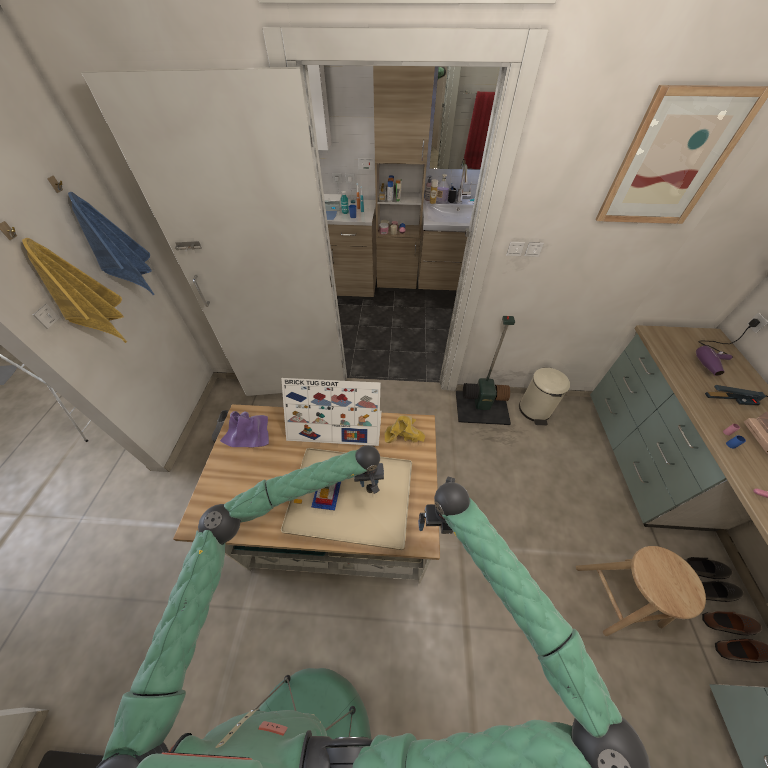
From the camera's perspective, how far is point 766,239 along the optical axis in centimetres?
174.4

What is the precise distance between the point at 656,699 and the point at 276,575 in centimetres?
199.3

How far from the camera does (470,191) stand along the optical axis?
122.03 inches

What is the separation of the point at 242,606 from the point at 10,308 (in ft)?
5.775

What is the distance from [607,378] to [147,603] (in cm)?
325.7

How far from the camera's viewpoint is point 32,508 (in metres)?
2.198

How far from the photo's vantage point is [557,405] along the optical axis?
272.7 centimetres

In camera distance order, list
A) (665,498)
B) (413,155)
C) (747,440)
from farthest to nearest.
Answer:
(413,155)
(665,498)
(747,440)

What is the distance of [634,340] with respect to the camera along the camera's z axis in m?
2.213

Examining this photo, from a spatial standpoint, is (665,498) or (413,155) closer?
(665,498)

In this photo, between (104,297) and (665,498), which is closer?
(104,297)

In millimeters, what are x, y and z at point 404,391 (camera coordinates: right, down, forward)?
(171, 63, 2820)

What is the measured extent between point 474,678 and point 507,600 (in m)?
1.385

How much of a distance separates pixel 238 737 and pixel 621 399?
8.490 ft

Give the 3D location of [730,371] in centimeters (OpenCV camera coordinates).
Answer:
(196.4, -7.1, 191.5)

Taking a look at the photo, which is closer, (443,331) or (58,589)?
(58,589)

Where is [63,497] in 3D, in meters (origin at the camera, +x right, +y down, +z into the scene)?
(-2.129, 0.754, 2.245)

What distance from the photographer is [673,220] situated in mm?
1680

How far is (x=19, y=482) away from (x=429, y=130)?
3.853 meters

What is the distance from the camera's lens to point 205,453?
245.3 cm

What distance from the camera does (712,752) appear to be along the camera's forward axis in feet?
4.937

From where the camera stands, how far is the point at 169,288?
7.323ft

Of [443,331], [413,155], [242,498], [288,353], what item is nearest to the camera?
[242,498]
